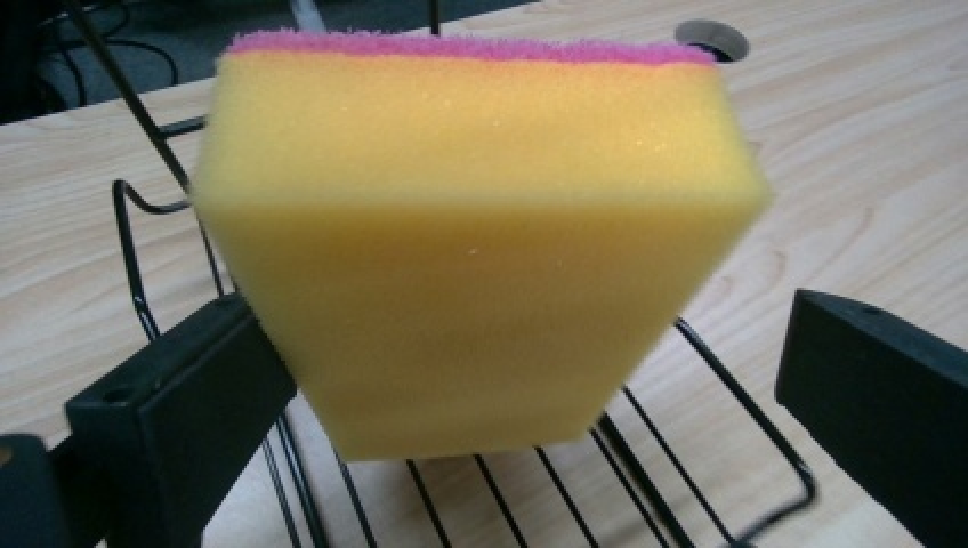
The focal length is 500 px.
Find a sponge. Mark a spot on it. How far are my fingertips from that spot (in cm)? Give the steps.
Where the fingertips would meet: at (526, 307), depth ~ 11.4 cm
Sponge: at (476, 245), depth ~ 6.2 cm
Forward = object depth - fingertip depth = 6.2 - 11.4 = -5.2 cm
Right of the fingertips ~ -1.1 cm
Down from the fingertips ~ -1.1 cm
Distance = sqrt(forward**2 + right**2 + down**2) = sqrt((-5.2)**2 + (-1.1)**2 + (-1.1)**2) = 5.4 cm
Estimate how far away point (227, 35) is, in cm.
138.6
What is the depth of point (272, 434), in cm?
17.9
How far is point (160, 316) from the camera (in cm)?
20.0
